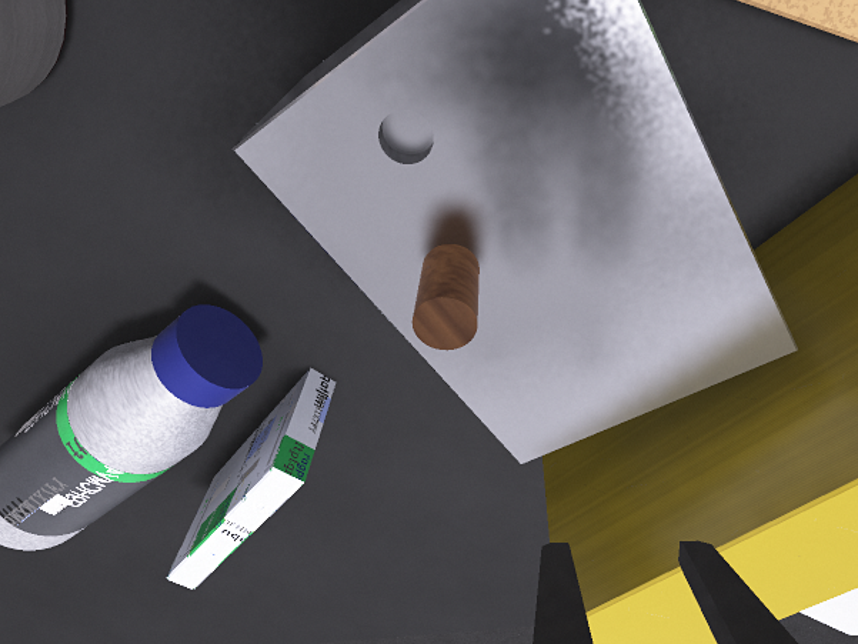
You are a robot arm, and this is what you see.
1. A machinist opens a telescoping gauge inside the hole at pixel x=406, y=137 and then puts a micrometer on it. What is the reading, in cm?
1 centimeter
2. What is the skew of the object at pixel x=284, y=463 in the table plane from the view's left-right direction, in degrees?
53 degrees
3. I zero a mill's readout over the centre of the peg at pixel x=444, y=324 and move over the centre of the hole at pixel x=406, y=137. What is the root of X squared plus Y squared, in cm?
3 centimeters
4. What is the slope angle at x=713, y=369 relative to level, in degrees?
0 degrees
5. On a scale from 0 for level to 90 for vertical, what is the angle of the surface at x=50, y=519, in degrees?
13 degrees
